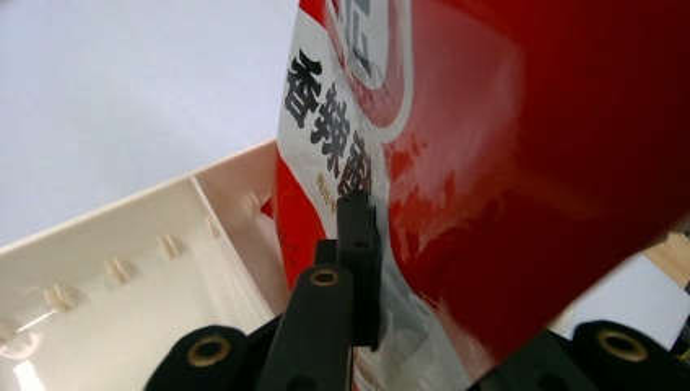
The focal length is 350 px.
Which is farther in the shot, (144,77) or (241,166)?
(144,77)

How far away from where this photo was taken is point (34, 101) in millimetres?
233

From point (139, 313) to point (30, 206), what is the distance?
0.094m

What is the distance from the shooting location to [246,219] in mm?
209

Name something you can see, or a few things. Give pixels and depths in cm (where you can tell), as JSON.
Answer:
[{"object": "cream tray", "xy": [122, 269], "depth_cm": 17.6}, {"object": "red snack bag", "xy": [489, 163]}]

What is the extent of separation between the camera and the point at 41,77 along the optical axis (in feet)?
0.799

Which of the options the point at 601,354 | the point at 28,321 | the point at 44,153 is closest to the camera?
the point at 601,354

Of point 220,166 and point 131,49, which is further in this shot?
point 131,49

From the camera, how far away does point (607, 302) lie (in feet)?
0.748

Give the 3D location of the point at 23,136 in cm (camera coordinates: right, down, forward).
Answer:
(-20.0, -3.8, 21.9)

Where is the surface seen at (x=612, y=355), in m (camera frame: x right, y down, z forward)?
(0.042, 0.025, 0.054)

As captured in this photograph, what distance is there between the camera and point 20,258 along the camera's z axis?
0.139 meters

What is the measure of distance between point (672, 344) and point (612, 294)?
0.043 m

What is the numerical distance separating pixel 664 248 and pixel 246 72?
1.192 feet

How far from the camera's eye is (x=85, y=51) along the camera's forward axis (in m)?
0.263

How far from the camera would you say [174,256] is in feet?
0.627

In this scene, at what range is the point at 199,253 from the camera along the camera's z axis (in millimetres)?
195

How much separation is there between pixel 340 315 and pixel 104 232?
0.140 metres
